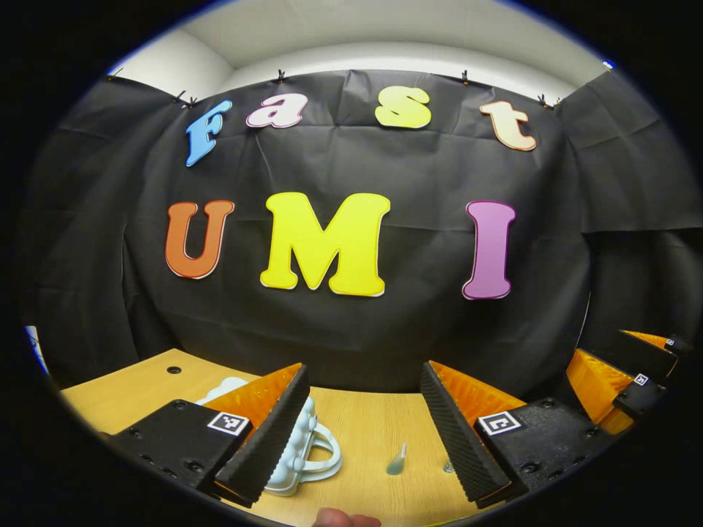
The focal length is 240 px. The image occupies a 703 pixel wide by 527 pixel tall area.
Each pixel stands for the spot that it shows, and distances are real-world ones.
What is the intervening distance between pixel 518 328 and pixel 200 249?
993mm

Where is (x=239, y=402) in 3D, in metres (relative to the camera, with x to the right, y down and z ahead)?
(-0.053, 0.070, 0.078)

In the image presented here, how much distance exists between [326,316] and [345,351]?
119mm

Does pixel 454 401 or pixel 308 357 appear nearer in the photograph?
pixel 454 401

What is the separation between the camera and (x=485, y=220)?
0.529 meters

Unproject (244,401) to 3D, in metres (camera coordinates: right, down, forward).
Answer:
(-0.050, 0.070, 0.080)

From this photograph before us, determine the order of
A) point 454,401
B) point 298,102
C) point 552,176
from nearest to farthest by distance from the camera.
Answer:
1. point 454,401
2. point 552,176
3. point 298,102

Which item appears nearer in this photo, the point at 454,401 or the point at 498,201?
the point at 454,401

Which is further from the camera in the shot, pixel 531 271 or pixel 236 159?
pixel 236 159

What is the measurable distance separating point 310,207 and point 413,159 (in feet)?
1.029

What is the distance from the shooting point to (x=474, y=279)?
0.532 m

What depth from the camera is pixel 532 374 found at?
48.0 cm

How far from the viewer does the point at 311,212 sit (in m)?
0.580

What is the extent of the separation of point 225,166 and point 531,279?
39.75 inches

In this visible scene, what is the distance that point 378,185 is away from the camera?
56.4 cm

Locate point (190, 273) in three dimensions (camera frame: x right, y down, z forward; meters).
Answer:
(-0.525, 0.034, 0.619)

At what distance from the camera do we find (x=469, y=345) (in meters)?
0.536

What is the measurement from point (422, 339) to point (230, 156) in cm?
85.4

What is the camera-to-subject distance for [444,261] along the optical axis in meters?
0.542

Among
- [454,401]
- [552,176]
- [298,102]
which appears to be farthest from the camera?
[298,102]

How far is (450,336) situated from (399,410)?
0.886 feet

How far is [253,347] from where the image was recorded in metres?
0.597

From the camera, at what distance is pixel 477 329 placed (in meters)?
0.533
